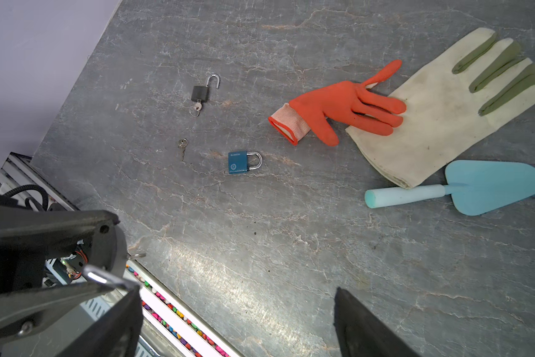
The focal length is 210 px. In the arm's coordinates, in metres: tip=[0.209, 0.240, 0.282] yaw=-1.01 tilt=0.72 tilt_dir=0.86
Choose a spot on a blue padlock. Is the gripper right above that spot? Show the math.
Blue padlock: at (239, 162)
Going straight down, the gripper lands at: (276, 249)
Error right in the picture ≈ -0.059 m
Error up in the picture ≈ 0.142 m
Picture right, in the arm's axes = (cos(yaw), sin(yaw)) = (cos(-1.01), sin(-1.01)) = (0.532, -0.847)
Picture up, in the arm's axes = (-sin(yaw), cos(yaw)) = (0.847, 0.532)
Move = error right × picture right + error up × picture up = -0.059 × (0.532, -0.847) + 0.142 × (0.847, 0.532) = (0.089, 0.126) m
New position = tip + move = (0.209, 0.240) + (0.089, 0.126) = (0.298, 0.366) m
Distance to move = √(0.089² + 0.126²) = 0.154 m
Lined up (within 0.02 m)? 0.154 ≥ 0.02, so no
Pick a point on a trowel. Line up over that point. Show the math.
Trowel: at (480, 187)
Going straight down, the gripper lands at: (276, 249)
Error right in the picture ≈ 0.277 m
Error up in the picture ≈ 0.079 m
Picture right, in the arm's axes = (cos(yaw), sin(yaw)) = (cos(-1.01), sin(-1.01)) = (0.532, -0.847)
Picture up, in the arm's axes = (-sin(yaw), cos(yaw)) = (0.847, 0.532)
Move = error right × picture right + error up × picture up = 0.277 × (0.532, -0.847) + 0.079 × (0.847, 0.532) = (0.214, -0.193) m
New position = tip + move = (0.209, 0.240) + (0.214, -0.193) = (0.423, 0.047) m
Distance to move = √(0.214² + (-0.193)²) = 0.288 m
Already lined up (within 0.02 m)? 0.288 ≥ 0.02, so no
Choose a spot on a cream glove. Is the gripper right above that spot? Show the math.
Cream glove: at (435, 110)
Going straight down, the gripper lands at: (276, 249)
Error right in the picture ≈ 0.245 m
Error up in the picture ≈ 0.190 m
Picture right, in the arm's axes = (cos(yaw), sin(yaw)) = (cos(-1.01), sin(-1.01)) = (0.532, -0.847)
Picture up, in the arm's axes = (-sin(yaw), cos(yaw)) = (0.847, 0.532)
Move = error right × picture right + error up × picture up = 0.245 × (0.532, -0.847) + 0.190 × (0.847, 0.532) = (0.291, -0.106) m
New position = tip + move = (0.209, 0.240) + (0.291, -0.106) = (0.500, 0.134) m
Distance to move = √(0.291² + (-0.106)²) = 0.310 m
Lined up (within 0.02 m)? 0.310 ≥ 0.02, so no
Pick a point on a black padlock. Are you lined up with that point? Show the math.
Black padlock: at (200, 93)
Going straight down, the gripper lands at: (276, 249)
Error right in the picture ≈ -0.140 m
Error up in the picture ≈ 0.286 m
Picture right, in the arm's axes = (cos(yaw), sin(yaw)) = (cos(-1.01), sin(-1.01)) = (0.532, -0.847)
Picture up, in the arm's axes = (-sin(yaw), cos(yaw)) = (0.847, 0.532)
Move = error right × picture right + error up × picture up = -0.140 × (0.532, -0.847) + 0.286 × (0.847, 0.532) = (0.168, 0.271) m
New position = tip + move = (0.209, 0.240) + (0.168, 0.271) = (0.377, 0.511) m
Distance to move = √(0.168² + 0.271²) = 0.319 m
Lined up (within 0.02 m)? 0.319 ≥ 0.02, so no
